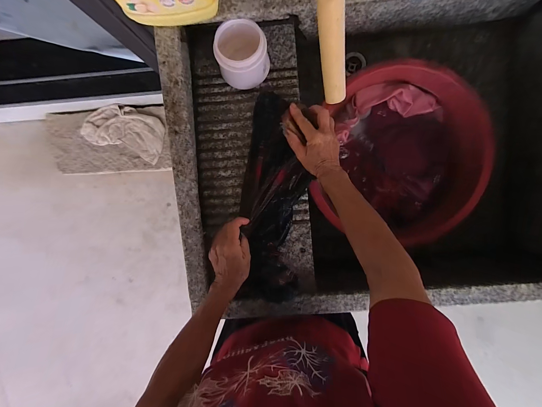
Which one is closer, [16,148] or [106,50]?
[106,50]

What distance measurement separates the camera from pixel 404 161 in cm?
54.9

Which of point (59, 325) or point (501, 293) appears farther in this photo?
point (59, 325)

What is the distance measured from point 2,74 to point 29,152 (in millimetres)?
479

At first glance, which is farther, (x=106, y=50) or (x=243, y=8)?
(x=106, y=50)

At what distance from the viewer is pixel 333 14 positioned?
0.195 metres

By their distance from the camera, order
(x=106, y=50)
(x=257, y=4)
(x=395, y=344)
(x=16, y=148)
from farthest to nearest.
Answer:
(x=16, y=148) > (x=106, y=50) > (x=257, y=4) > (x=395, y=344)

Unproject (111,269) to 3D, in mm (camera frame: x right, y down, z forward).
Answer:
(-907, 374, 1372)

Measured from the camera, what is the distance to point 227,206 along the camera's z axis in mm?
491

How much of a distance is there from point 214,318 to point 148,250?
116.5cm

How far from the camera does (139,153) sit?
107.4 centimetres

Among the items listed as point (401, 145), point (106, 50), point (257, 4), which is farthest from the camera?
point (106, 50)

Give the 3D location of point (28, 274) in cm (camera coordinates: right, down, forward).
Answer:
(-139.9, 41.0, 139.4)

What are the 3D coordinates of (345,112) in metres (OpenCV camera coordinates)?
(0.172, -0.208, 0.556)

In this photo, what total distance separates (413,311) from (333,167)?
25.0 cm

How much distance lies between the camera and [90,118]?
103.6cm

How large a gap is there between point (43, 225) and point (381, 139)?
1791 mm

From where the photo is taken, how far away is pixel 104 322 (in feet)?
4.407

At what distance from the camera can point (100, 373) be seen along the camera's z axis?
4.404 feet

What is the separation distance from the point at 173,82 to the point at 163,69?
29 millimetres

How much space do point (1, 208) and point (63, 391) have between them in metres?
1.123

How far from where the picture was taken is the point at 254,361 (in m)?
0.331

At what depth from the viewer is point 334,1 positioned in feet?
0.613
